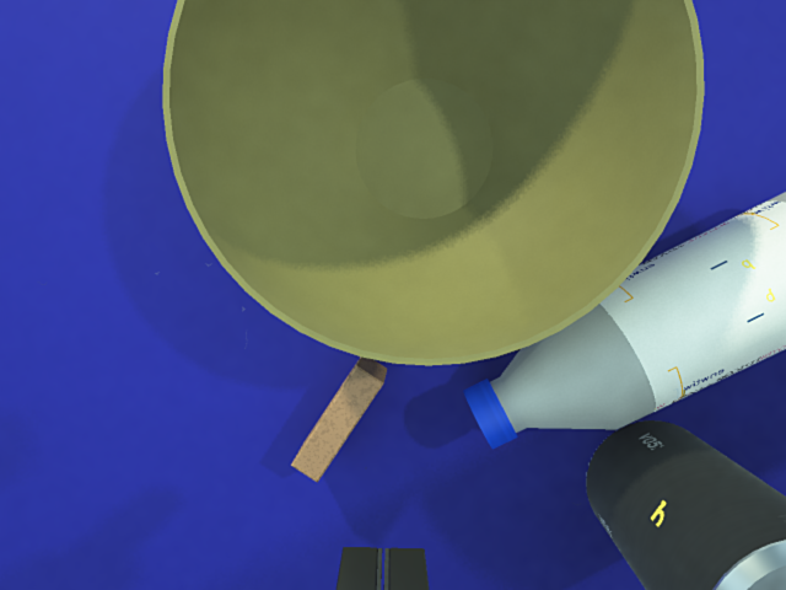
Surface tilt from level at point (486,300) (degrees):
61 deg
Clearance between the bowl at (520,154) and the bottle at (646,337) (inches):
0.9 inches
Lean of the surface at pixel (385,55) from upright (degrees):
49 deg
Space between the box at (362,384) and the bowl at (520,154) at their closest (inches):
1.4 inches
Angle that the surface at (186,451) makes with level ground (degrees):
0 deg
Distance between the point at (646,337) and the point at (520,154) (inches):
4.1 inches
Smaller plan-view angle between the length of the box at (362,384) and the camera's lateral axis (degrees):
57 deg
